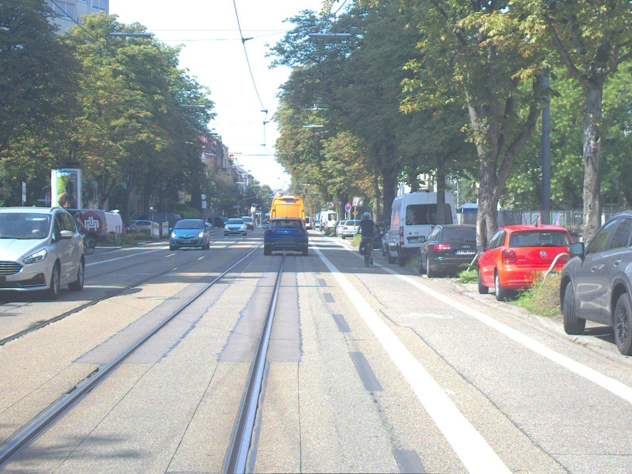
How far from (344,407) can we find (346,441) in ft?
4.78

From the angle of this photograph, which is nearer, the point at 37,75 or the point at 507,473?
the point at 507,473

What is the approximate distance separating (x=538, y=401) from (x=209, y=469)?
3954 millimetres

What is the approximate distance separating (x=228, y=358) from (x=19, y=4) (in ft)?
135

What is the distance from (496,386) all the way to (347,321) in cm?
678

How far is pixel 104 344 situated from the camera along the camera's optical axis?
50.2 feet

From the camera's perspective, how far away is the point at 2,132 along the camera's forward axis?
5271 cm

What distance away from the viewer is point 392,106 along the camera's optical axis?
52.1 meters

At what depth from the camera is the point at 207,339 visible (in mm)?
15963

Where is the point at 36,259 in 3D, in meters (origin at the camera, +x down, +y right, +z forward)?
(0.39, -4.86, 23.65)

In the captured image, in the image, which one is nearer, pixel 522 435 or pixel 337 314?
pixel 522 435

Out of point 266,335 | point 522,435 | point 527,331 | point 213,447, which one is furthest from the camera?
point 527,331

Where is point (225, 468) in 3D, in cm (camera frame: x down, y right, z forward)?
(136, -54, 801)

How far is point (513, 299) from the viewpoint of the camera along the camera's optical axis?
25820mm

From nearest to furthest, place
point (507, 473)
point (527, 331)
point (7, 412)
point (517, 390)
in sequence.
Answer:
point (507, 473)
point (7, 412)
point (517, 390)
point (527, 331)

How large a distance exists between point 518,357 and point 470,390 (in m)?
3.18

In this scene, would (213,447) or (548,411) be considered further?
(548,411)

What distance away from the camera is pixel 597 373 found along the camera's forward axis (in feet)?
44.4

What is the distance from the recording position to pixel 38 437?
915 centimetres

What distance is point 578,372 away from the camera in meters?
13.5

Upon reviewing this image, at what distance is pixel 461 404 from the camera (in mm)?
10855

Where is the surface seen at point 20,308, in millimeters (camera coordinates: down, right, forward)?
(1095, -4536, 20823)

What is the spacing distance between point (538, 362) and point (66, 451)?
7.03m
